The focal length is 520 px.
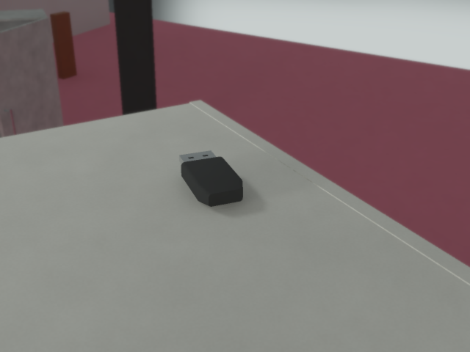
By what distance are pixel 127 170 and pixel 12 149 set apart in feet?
0.186

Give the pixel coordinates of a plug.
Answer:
[211,178]

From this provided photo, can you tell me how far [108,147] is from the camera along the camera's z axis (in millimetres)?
235

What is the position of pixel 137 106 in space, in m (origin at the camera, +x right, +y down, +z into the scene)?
(-0.435, -0.310, 2.346)

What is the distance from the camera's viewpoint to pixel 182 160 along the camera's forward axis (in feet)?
0.698

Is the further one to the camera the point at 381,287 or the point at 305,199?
the point at 305,199

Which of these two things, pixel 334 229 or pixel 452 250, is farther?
pixel 452 250

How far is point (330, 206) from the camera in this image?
19.4cm

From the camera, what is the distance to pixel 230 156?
230 mm

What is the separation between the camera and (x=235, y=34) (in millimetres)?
5335

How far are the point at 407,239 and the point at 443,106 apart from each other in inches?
145.37

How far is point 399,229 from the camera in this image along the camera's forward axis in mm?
181

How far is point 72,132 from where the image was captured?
249mm

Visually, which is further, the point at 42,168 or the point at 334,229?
the point at 42,168

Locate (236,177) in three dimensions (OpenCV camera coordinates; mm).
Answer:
(1, 1, 197)

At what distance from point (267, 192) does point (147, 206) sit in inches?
1.81

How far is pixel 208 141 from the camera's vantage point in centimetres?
24.4

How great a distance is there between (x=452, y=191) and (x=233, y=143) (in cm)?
250.1
